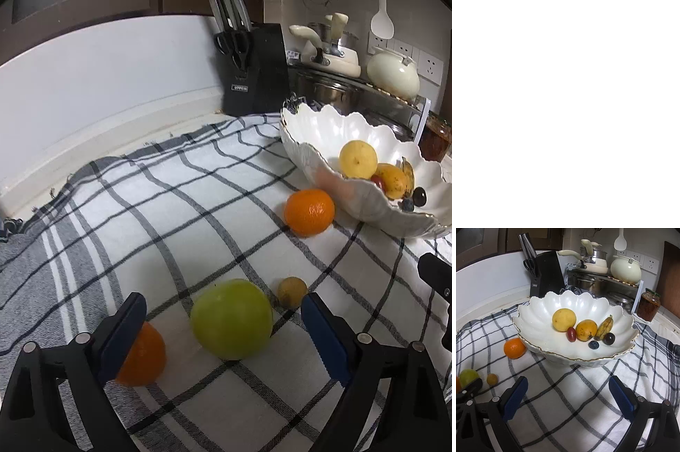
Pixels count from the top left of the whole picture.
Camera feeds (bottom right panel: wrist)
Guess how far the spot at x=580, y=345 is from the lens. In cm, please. 23.5 cm
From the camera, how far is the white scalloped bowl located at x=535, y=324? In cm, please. 26.6 cm
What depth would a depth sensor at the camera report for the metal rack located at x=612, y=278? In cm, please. 39.6 cm
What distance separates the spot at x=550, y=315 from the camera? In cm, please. 31.3 cm
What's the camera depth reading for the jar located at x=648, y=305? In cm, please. 34.5 cm
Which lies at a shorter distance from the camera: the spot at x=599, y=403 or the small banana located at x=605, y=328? The spot at x=599, y=403
